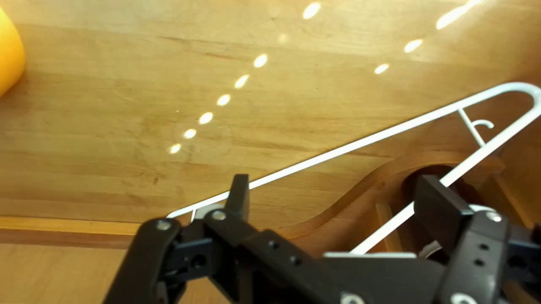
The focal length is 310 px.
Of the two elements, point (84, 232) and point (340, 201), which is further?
point (84, 232)

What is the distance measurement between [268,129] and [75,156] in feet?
0.704

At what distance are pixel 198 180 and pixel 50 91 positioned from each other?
0.167 meters

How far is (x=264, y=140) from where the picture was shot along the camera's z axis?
32.1 cm

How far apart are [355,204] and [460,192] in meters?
0.114

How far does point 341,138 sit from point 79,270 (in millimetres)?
380

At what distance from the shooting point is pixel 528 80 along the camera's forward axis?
0.270 meters

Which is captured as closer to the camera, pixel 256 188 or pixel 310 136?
pixel 310 136

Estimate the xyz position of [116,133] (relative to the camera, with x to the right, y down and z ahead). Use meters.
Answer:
(-0.160, -0.020, 0.316)

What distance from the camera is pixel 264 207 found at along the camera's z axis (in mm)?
401

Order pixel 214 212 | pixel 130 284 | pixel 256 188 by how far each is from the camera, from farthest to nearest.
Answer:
pixel 256 188
pixel 214 212
pixel 130 284

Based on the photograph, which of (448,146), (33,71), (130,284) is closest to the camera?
(130,284)

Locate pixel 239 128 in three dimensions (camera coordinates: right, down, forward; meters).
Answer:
(-0.034, -0.025, 0.311)

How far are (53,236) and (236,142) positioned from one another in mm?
301

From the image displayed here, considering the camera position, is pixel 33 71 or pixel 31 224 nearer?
pixel 33 71

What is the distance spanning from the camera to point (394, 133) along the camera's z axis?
1.015ft

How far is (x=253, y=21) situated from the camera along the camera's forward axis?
0.237 meters

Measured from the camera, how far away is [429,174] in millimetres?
324

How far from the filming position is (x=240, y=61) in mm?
259

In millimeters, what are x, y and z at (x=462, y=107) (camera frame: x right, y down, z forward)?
(175, -42, 287)

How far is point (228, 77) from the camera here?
0.271 m

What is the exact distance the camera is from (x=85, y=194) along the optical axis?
0.386m

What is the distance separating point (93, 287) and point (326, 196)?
320mm
